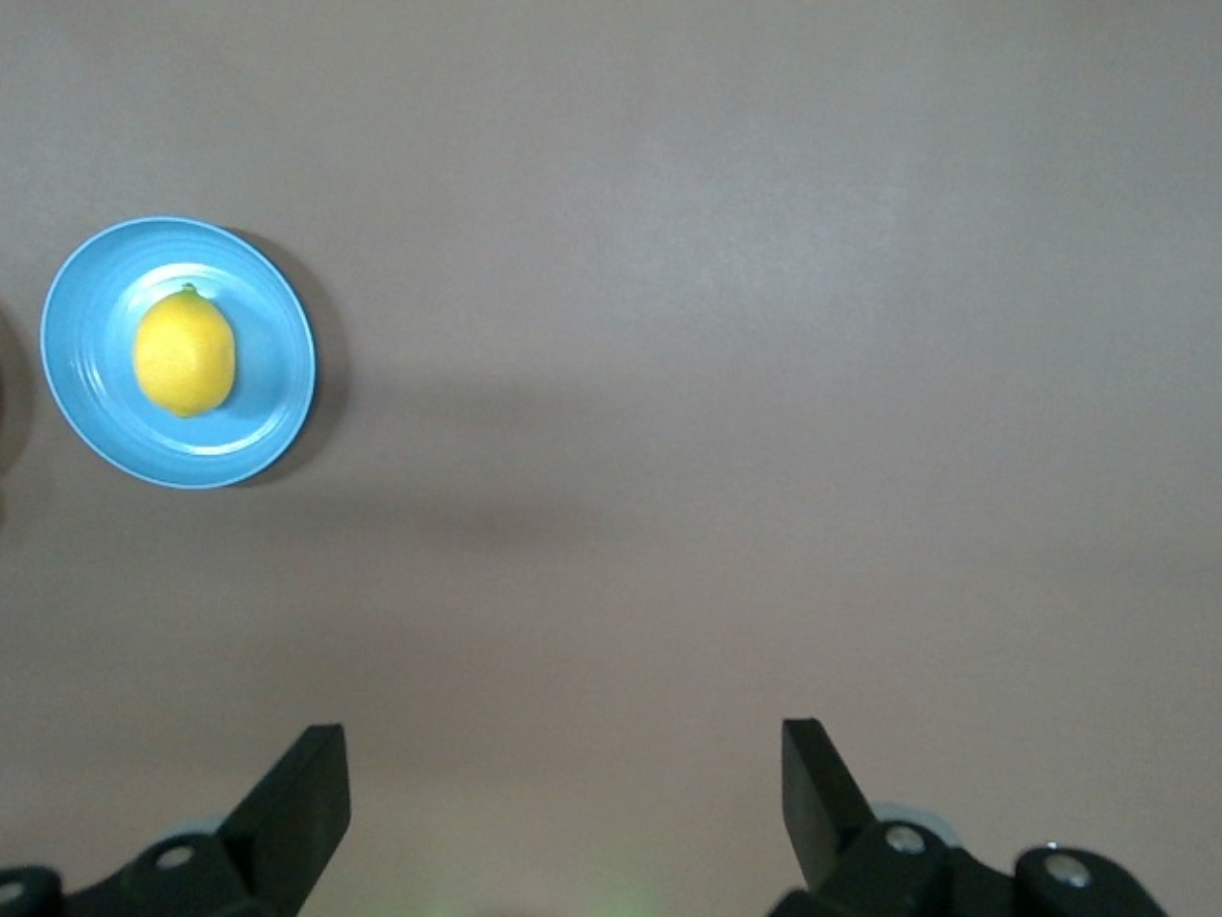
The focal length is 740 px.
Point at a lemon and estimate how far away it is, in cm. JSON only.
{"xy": [184, 358], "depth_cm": 50.0}
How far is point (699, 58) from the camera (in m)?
0.519
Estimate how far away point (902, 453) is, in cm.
57.9
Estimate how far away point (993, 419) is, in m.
0.573
